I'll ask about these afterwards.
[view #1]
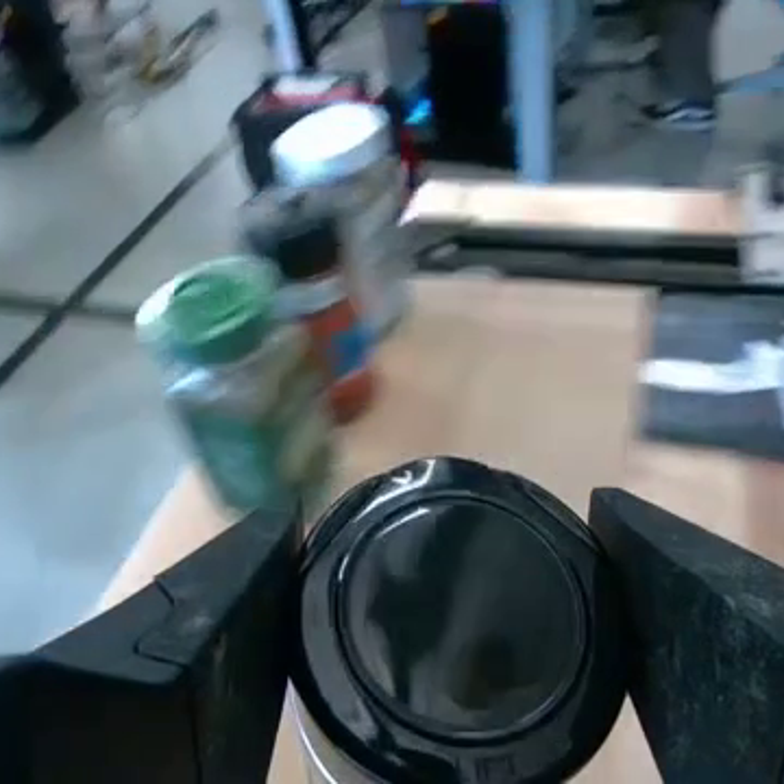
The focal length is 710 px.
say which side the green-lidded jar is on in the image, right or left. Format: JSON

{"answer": "left"}

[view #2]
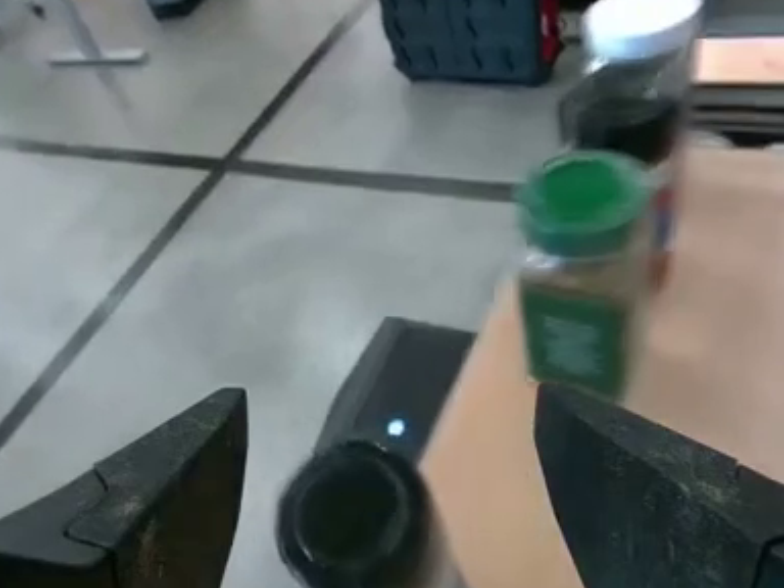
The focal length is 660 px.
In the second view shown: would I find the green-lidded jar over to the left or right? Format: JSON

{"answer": "right"}

